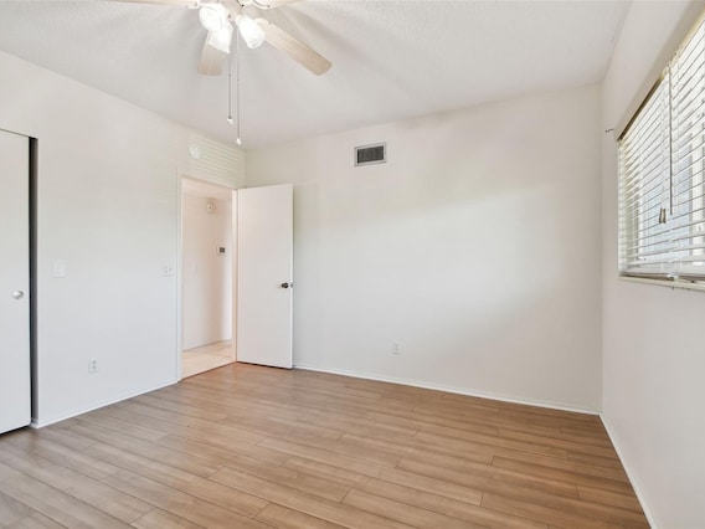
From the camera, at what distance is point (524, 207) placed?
9.38ft

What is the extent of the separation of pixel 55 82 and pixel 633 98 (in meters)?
3.89

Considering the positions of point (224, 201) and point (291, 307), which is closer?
point (291, 307)

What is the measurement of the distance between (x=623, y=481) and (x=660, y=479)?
1.48 ft

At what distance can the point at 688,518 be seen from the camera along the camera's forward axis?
1.17 m

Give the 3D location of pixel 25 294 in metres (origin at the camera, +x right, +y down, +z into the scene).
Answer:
(-2.36, 0.22, 2.56)

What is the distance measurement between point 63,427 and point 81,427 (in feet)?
0.41

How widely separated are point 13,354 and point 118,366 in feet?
2.38

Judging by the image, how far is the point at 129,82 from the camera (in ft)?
9.11

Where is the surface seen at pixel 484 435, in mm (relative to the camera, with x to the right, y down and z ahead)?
(932, 1195, 2334)

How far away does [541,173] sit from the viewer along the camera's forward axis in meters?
2.79

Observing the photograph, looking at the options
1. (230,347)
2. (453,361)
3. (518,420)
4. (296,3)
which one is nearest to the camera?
(296,3)

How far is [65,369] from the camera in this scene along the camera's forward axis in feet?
8.95

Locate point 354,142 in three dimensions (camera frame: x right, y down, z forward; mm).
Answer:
(32, -1318, 3663)

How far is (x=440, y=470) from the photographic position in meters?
1.94

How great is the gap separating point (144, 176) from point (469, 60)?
9.79 feet

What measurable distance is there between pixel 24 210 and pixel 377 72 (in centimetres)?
277

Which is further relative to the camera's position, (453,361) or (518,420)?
(453,361)

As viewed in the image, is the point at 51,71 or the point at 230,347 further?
the point at 230,347

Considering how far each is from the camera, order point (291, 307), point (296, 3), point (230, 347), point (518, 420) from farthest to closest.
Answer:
point (230, 347), point (291, 307), point (518, 420), point (296, 3)

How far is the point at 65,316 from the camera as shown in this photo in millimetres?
2730

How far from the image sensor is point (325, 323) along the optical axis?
12.6 ft

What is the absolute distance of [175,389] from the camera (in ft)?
11.0
